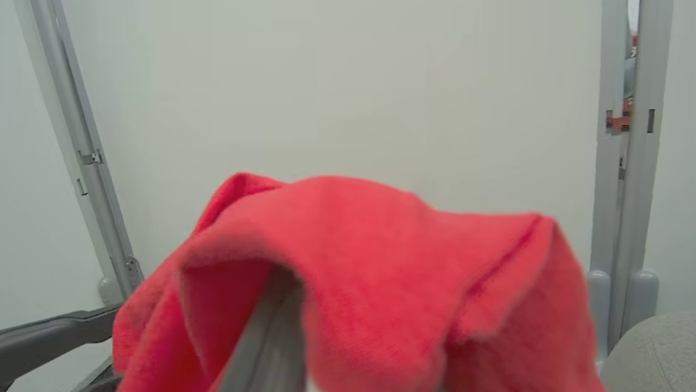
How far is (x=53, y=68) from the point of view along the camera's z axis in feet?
2.433

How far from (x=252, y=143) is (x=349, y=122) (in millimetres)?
199

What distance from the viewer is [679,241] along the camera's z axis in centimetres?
65.2

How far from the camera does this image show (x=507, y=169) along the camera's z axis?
68.0 centimetres

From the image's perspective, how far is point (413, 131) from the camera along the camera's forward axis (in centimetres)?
69.6

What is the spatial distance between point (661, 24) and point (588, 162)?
0.208 metres

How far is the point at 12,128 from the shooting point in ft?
2.213

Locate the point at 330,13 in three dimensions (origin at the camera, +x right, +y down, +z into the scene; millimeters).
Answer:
(-29, -301, 660)

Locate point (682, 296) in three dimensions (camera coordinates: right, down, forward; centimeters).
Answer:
(52.5, 15.8, 68.0)

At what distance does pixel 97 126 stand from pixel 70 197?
17.7 cm

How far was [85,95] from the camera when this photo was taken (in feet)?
2.700

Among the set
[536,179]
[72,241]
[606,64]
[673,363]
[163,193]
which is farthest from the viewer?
[163,193]

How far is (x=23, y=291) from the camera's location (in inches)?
27.15

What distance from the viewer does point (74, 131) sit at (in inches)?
31.30

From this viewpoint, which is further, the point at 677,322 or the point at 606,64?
the point at 606,64

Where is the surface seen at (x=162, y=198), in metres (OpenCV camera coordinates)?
(-0.409, 0.007, 0.880)

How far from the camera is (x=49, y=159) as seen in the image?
0.735m

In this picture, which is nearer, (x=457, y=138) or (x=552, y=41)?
(x=552, y=41)

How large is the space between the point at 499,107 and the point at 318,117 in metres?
0.297

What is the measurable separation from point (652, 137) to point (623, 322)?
12.02 inches

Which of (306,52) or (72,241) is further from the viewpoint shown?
(72,241)

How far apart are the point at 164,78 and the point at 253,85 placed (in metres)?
0.193

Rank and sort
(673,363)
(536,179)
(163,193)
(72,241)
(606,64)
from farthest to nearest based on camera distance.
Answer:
(163,193) > (72,241) > (536,179) > (606,64) > (673,363)
